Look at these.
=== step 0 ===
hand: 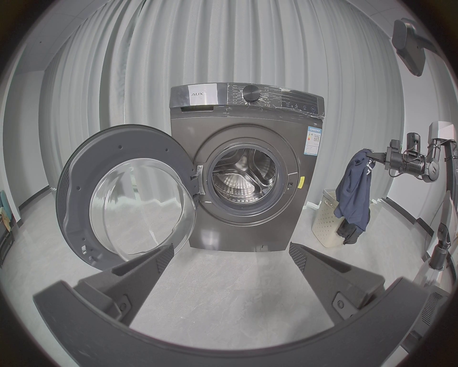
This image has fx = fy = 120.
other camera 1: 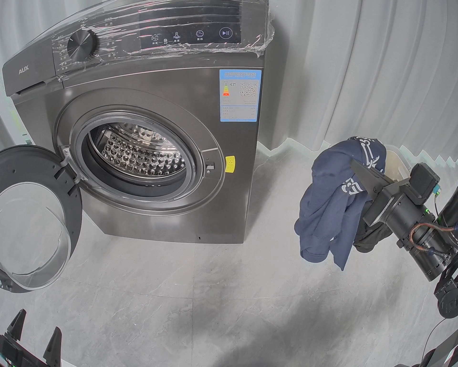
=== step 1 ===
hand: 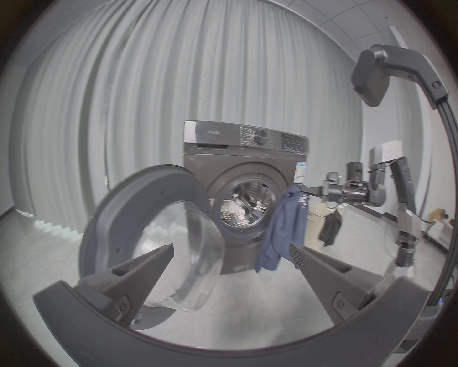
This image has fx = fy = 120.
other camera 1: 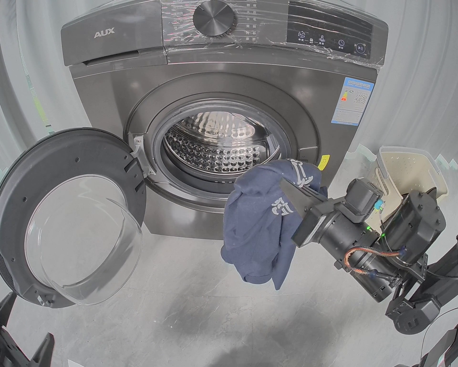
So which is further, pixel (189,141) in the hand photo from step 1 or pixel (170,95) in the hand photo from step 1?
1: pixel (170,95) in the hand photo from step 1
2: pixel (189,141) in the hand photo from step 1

1: pixel (170,95) in the hand photo from step 1

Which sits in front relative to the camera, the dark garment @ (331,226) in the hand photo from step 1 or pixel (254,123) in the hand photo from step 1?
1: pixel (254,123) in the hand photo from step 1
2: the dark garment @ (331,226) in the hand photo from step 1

2: the dark garment @ (331,226) in the hand photo from step 1

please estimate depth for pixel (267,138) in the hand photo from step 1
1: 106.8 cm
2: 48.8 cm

2: 48.8 cm

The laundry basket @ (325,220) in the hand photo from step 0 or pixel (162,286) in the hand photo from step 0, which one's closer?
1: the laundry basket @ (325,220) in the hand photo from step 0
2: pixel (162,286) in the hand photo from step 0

2: pixel (162,286) in the hand photo from step 0

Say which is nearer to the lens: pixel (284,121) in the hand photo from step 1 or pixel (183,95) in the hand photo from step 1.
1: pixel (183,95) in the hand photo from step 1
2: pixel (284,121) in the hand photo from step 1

1: pixel (183,95) in the hand photo from step 1

